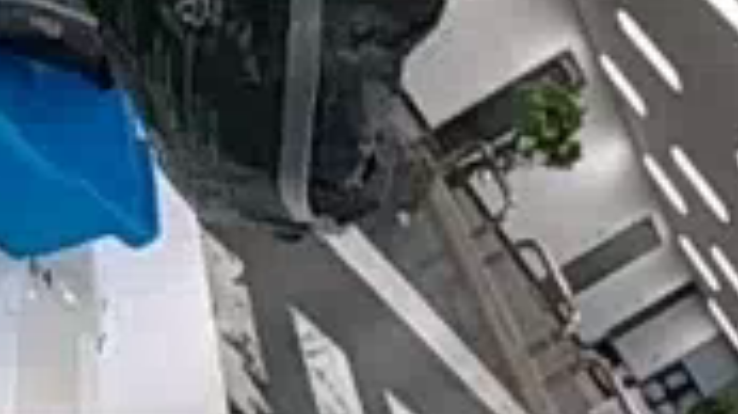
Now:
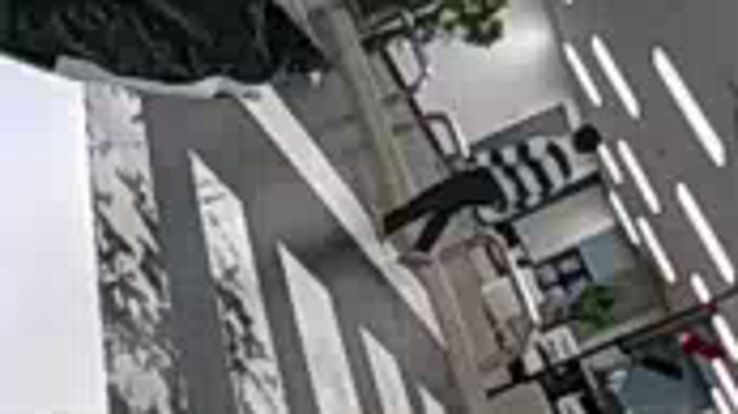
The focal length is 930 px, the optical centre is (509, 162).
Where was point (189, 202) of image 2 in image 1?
[294, 357]
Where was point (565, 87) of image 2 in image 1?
[649, 199]
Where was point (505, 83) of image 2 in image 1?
[589, 202]
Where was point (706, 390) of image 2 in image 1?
out of view
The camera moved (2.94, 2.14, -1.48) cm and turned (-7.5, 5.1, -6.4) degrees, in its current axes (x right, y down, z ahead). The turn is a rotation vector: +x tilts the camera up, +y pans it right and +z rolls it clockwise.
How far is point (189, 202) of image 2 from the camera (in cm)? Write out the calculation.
Same point in image 1: (294, 357)
Lens distortion: small
Without the rotation = (294, 357) rotated by (7.5, -5.1, 6.4) degrees = (195, 206)
Shift in x = 195 - 189 = 6 px, too small to triangulate
Depth ≈ 319.9 cm
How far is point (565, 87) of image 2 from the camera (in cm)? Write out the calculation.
Same point in image 1: (649, 199)
Lens distortion: small
Without the rotation = (649, 199) rotated by (7.5, -5.1, 6.4) degrees = (567, 88)
Shift in x = 567 - 565 = 2 px, too small to triangulate
Depth ≈ 893.2 cm
